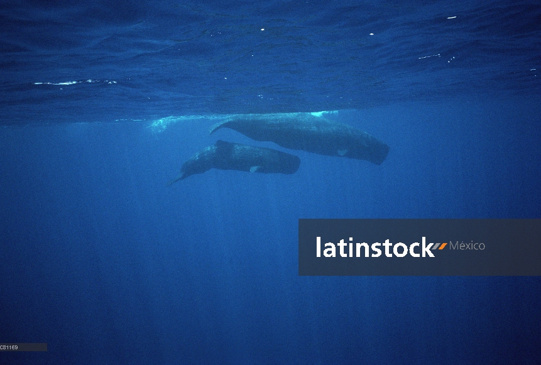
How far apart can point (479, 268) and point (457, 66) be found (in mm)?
12888

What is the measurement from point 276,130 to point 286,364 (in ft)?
40.9

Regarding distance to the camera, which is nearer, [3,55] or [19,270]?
[3,55]

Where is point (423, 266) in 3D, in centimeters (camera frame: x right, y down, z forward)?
(1016, 553, 2118)

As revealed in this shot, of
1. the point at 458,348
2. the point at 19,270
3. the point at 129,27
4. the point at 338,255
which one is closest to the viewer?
the point at 129,27

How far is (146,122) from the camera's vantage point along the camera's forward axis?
30744 mm

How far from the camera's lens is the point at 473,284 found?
23009 mm

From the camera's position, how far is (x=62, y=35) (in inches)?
309

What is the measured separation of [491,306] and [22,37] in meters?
26.0

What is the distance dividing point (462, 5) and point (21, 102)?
65.2 feet

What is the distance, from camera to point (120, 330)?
67.7 feet

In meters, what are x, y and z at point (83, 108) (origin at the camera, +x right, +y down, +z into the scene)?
(-11.52, -4.57, 19.65)

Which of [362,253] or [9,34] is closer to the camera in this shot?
[9,34]

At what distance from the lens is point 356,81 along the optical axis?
15316 mm

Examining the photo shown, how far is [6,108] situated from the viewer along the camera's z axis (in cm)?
1850

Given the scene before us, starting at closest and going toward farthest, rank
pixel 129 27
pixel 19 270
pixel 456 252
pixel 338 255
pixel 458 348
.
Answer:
pixel 129 27
pixel 456 252
pixel 458 348
pixel 338 255
pixel 19 270

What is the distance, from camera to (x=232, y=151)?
38.1 feet

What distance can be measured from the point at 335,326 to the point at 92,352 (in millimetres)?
14514

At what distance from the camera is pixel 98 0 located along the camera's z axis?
20.2 feet

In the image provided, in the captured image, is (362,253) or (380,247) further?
(362,253)

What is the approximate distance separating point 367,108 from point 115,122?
75.7 feet

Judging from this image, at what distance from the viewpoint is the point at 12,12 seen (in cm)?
639

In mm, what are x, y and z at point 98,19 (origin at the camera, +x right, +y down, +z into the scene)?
(-3773, -3582, 6992)
